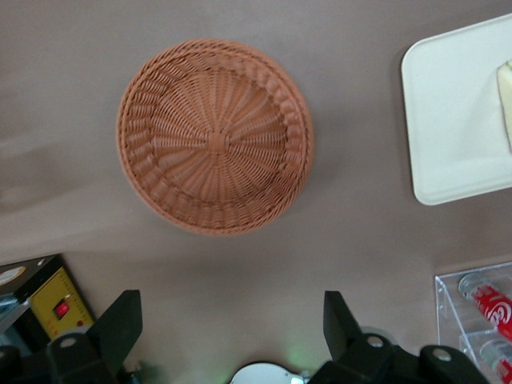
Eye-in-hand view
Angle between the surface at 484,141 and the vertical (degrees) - 90 degrees
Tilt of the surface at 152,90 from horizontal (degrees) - 59 degrees
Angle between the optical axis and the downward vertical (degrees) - 21 degrees
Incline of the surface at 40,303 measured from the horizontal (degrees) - 88 degrees
